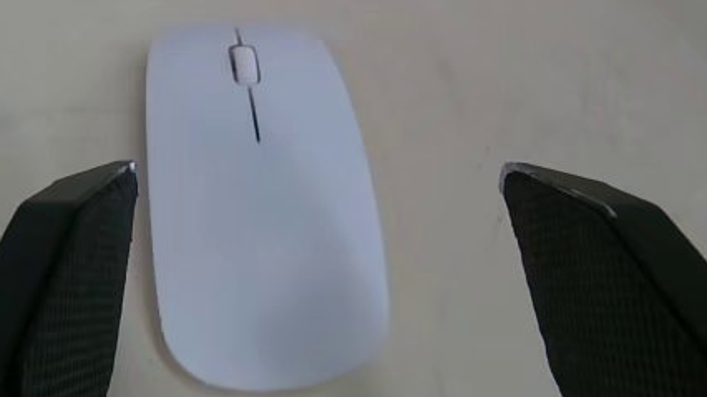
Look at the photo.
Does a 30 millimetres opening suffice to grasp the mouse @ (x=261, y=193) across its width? no
